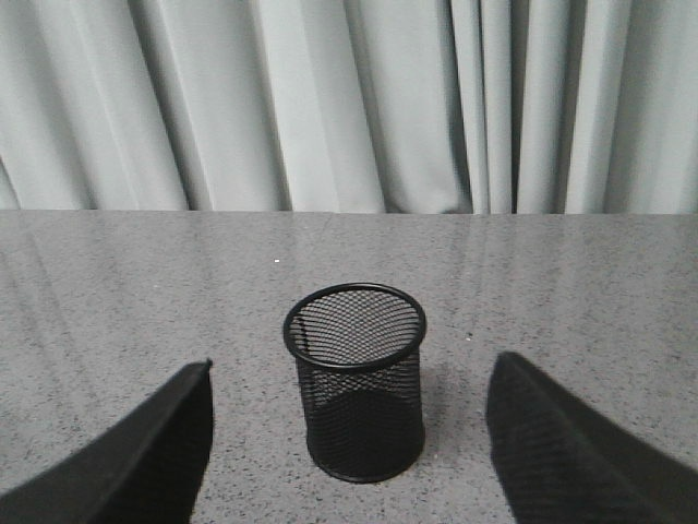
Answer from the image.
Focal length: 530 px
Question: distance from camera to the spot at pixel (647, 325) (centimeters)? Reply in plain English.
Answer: From the lens, the spot at pixel (647, 325) is about 45.7 centimeters away.

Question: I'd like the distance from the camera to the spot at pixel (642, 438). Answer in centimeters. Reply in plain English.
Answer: From the lens, the spot at pixel (642, 438) is about 35.4 centimeters away.

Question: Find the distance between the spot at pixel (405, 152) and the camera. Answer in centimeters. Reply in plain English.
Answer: The depth of the spot at pixel (405, 152) is 70.3 centimeters.

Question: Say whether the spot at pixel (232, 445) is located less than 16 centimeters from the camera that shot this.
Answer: No

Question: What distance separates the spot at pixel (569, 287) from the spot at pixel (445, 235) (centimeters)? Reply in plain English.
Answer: The spot at pixel (569, 287) and the spot at pixel (445, 235) are 16.3 centimeters apart.

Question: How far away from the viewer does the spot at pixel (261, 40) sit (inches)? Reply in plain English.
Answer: The camera is separated from the spot at pixel (261, 40) by 25.8 inches.

